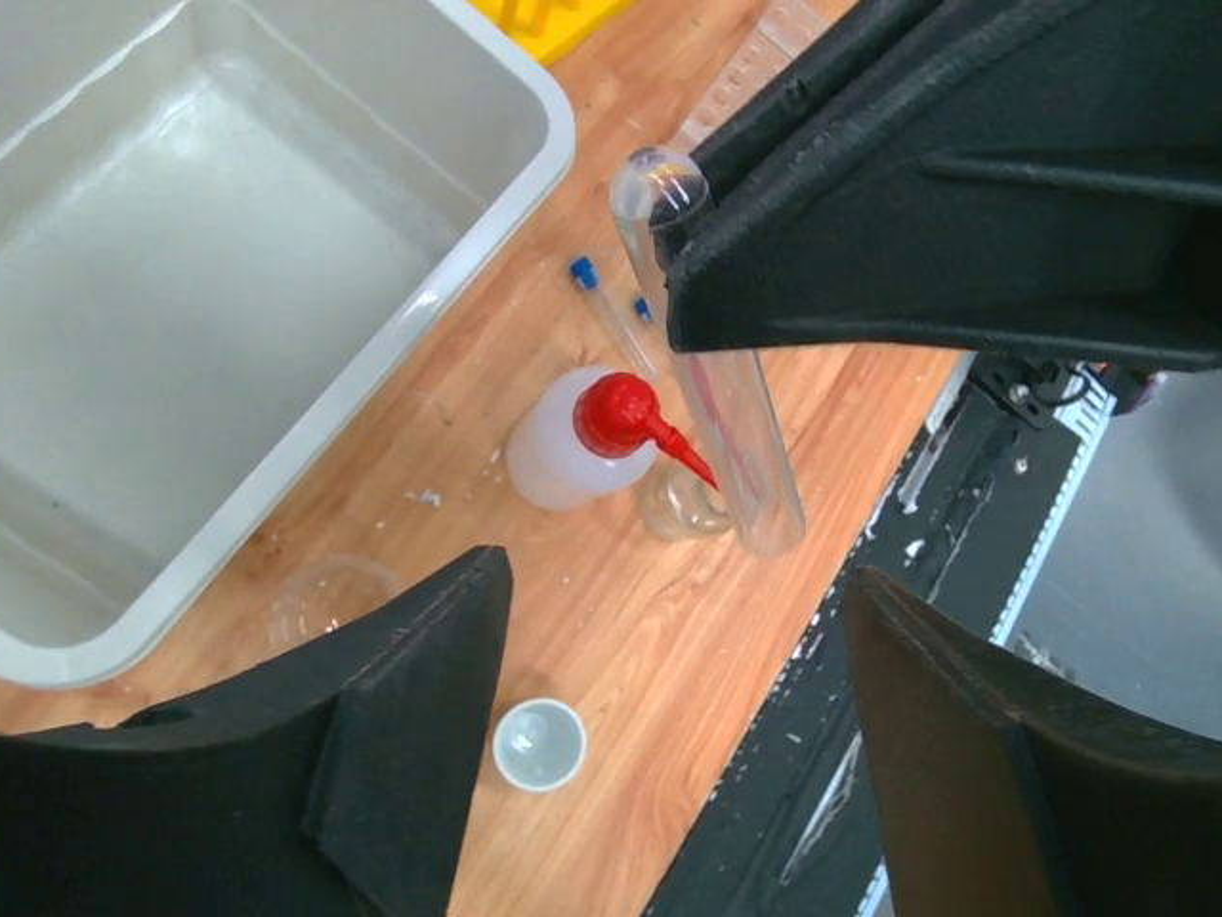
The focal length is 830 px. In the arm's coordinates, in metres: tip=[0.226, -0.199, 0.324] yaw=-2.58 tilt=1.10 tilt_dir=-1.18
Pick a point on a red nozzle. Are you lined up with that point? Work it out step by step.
Red nozzle: pixel (617, 421)
Spot straight below the gripper: (485, 608)
Error right in the picture ≈ 0.032 m
Error up in the picture ≈ 0.072 m
Picture right, in the arm's axes = (cos(yaw), sin(yaw)) = (cos(-2.58), sin(-2.58)) = (-0.846, -0.533)
Picture up, in the arm's axes = (-sin(yaw), cos(yaw)) = (0.533, -0.846)
Move = error right * picture right + error up * picture up = 0.032 * (-0.846, -0.533) + 0.072 * (0.533, -0.846) = (0.011, -0.078) m
Target = tip + move = (0.226, -0.199) + (0.011, -0.078) = (0.237, -0.277) m
Distance to move = sqrt(0.011^2 + (-0.078)^2) = 0.079 m
Lined up (within 0.02 m)? 0.079 >= 0.02, so no
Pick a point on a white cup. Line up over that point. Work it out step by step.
White cup: pixel (539, 740)
Spot straight below the gripper: (485, 608)
Error right in the picture ≈ 0.029 m
Error up in the picture ≈ -0.065 m
Picture right, in the arm's axes = (cos(yaw), sin(yaw)) = (cos(-2.58), sin(-2.58)) = (-0.846, -0.533)
Picture up, in the arm's axes = (-sin(yaw), cos(yaw)) = (0.533, -0.846)
Move = error right * picture right + error up * picture up = 0.029 * (-0.846, -0.533) + (-0.065) * (0.533, -0.846) = (-0.059, 0.040) m
Target = tip + move = (0.226, -0.199) + (-0.059, 0.040) = (0.167, -0.159) m
Distance to move = sqrt((-0.059)^2 + 0.040^2) = 0.071 m
Already lined up (within 0.02 m)? 0.071 >= 0.02, so no
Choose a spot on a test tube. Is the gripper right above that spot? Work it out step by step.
Test tube: pixel (657, 190)
Spot straight below the gripper: (485, 608)
Error right in the picture ≈ -0.021 m, after correcting for the viewing angle (in raw pixels, the point is right of the landing spot)
Error up in the picture ≈ 0.042 m
Picture right, in the arm's axes = (cos(yaw), sin(yaw)) = (cos(-2.58), sin(-2.58)) = (-0.846, -0.533)
Picture up, in the arm's axes = (-sin(yaw), cos(yaw)) = (0.533, -0.846)
Move = error right * picture right + error up * picture up = -0.021 * (-0.846, -0.533) + 0.042 * (0.533, -0.846) = (0.040, -0.024) m
Target = tip + move = (0.226, -0.199) + (0.040, -0.024) = (0.266, -0.223) m
Distance to move = sqrt(0.040^2 + (-0.024)^2) = 0.047 m
Lined up (within 0.02 m)? 0.047 >= 0.02, so no
